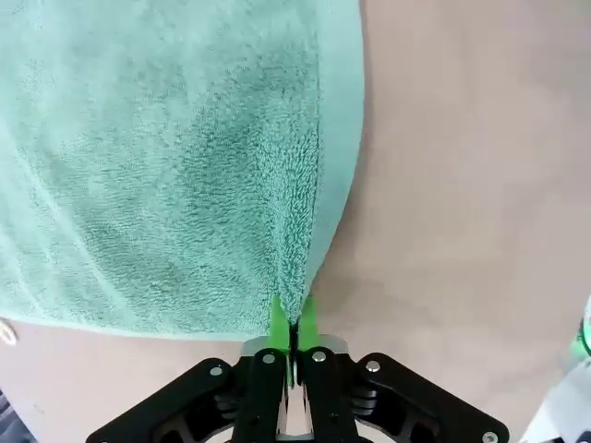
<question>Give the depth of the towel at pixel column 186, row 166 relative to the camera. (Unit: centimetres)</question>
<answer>14.5 centimetres</answer>
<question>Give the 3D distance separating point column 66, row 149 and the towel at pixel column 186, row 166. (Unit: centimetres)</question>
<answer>7.7 centimetres</answer>
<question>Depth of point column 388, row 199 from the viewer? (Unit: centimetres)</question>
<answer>14.0 centimetres</answer>
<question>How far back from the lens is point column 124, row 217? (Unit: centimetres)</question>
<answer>15.9 centimetres</answer>
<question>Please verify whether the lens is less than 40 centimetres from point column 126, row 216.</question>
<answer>yes</answer>
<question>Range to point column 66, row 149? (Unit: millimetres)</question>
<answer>150 millimetres</answer>
